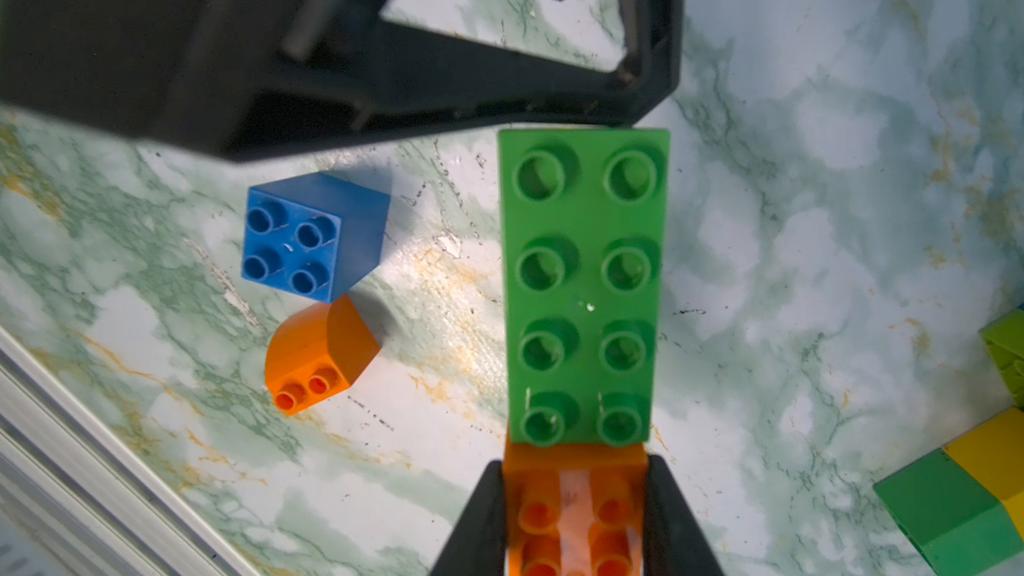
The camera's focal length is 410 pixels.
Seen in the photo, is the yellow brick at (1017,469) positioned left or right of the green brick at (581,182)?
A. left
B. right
B
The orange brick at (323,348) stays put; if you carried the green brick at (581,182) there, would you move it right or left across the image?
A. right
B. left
B
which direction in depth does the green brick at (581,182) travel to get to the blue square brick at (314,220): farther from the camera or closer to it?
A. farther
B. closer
A
